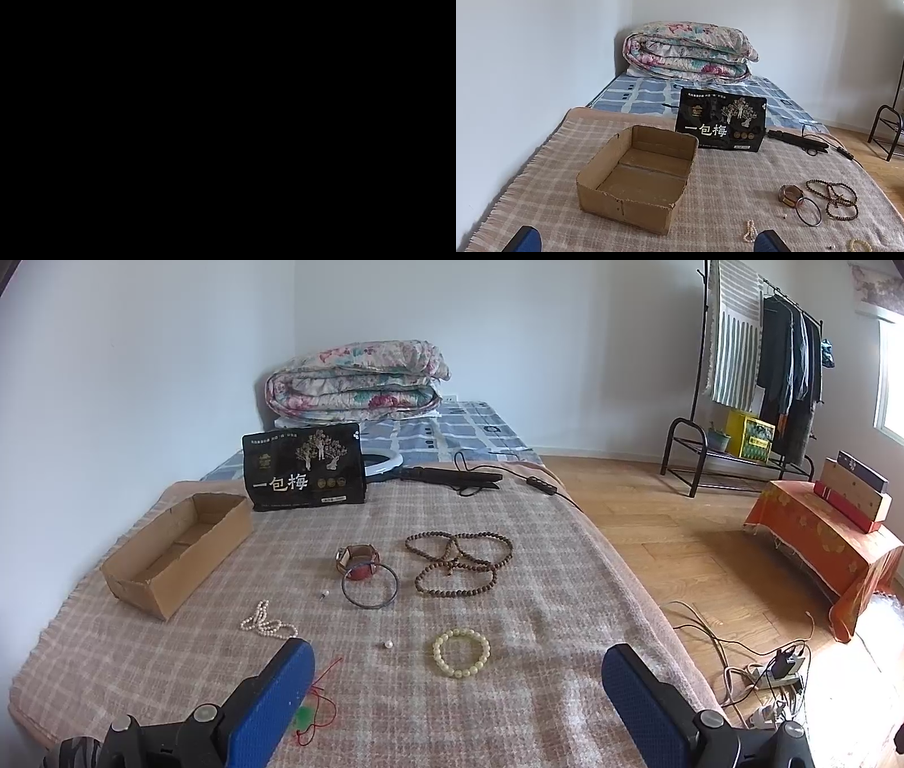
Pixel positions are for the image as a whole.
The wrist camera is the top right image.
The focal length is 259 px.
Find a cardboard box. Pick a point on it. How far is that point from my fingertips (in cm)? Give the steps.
Where the fingertips would meet: pixel (644, 223), depth: about 13.1 cm
Cardboard box: pixel (638, 177), depth: about 52.4 cm
Forward = object depth - fingertip depth = 52.4 - 13.1 = 39.3 cm
Right of the fingertips: about -1.3 cm
Down from the fingertips: about 0.8 cm
Distance = sqrt(forward^2 + right^2 + down^2) = sqrt(39.3^2 + (-1.3)^2 + 0.8^2) = 39.3 cm
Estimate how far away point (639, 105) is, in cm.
96.4
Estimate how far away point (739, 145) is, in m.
0.65
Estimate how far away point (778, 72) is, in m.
1.70
